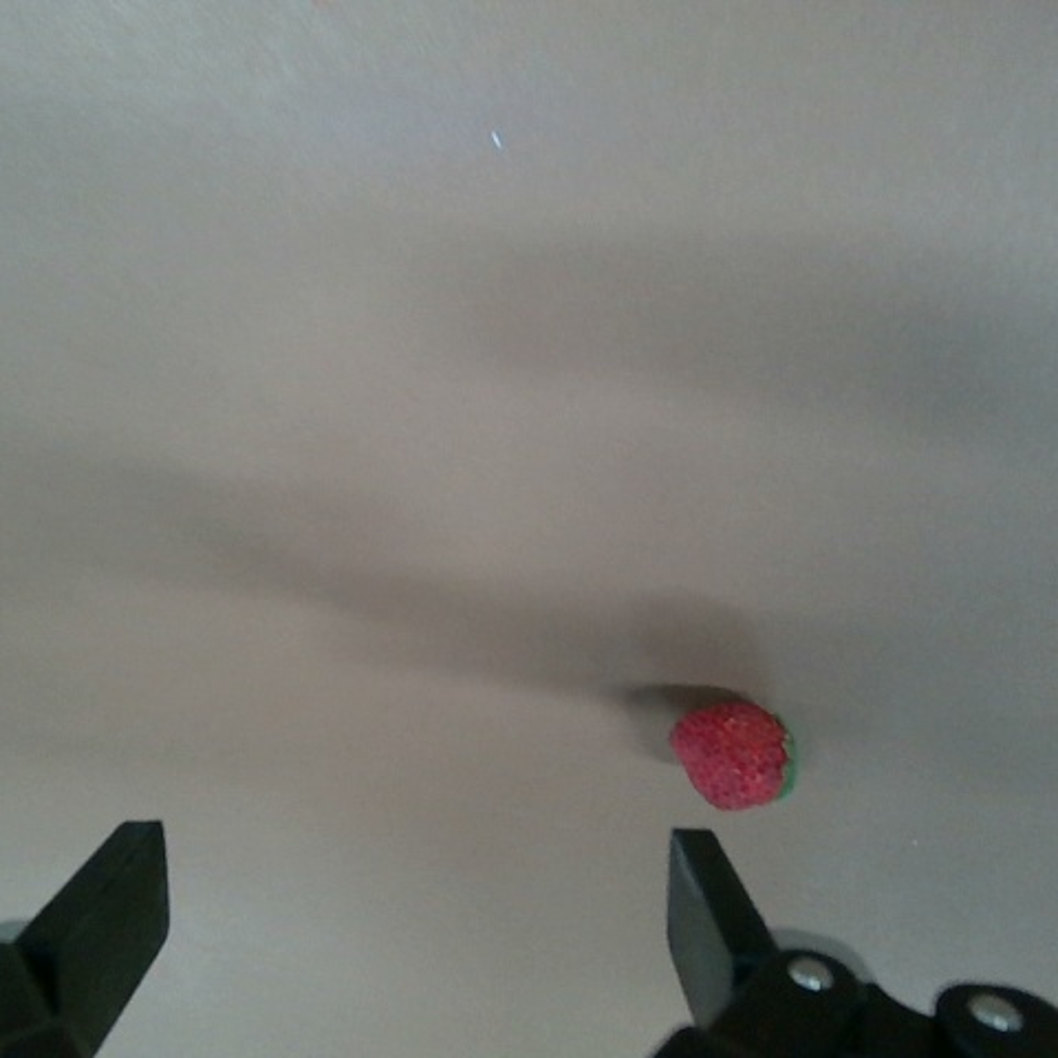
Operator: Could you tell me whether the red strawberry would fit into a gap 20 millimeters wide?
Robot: Nope
